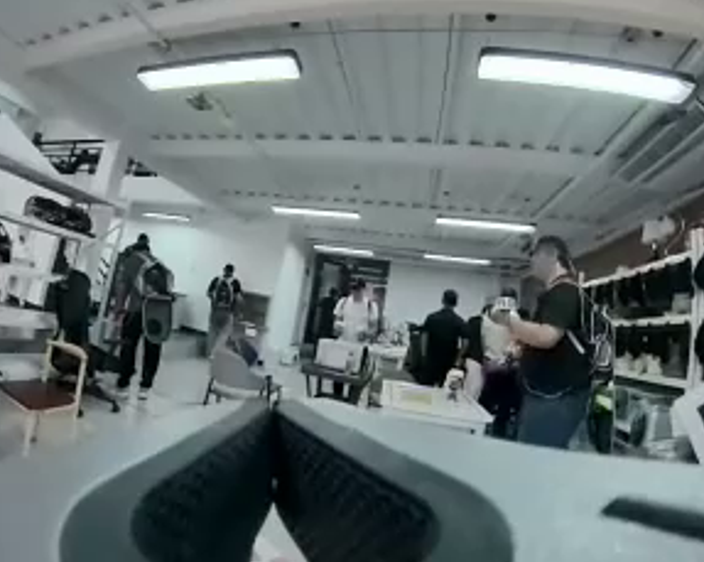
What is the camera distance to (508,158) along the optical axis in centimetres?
338.9

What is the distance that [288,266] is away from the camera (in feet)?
16.22

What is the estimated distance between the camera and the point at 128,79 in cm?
253.2

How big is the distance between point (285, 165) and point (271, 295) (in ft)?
5.70

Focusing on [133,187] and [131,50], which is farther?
[133,187]

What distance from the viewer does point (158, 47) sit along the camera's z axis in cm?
211.8

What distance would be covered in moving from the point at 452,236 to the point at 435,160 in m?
1.44

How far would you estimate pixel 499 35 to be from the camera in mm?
1934

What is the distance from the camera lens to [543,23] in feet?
5.83

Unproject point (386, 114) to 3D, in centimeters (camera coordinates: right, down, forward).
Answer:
(33.3, -141.5, 299.7)

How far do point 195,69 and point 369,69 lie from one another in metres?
1.23

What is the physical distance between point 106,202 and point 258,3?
8.115ft

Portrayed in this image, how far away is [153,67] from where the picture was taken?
6.271ft

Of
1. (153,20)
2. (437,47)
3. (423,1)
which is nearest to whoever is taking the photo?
(423,1)

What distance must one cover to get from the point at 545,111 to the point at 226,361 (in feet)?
10.37

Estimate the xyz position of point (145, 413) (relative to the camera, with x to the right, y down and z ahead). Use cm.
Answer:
(-173.5, 122.1, 286.4)

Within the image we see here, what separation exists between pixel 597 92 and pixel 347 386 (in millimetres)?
3489

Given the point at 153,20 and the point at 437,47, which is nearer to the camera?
the point at 153,20

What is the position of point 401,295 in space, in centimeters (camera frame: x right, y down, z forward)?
(66.5, 20.4, 511.0)

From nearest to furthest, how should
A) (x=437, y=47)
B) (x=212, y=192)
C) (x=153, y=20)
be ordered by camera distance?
1. (x=153, y=20)
2. (x=437, y=47)
3. (x=212, y=192)

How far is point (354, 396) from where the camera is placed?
12.669 ft

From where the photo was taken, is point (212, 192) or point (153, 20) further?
point (212, 192)

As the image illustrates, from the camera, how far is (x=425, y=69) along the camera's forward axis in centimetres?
236.0
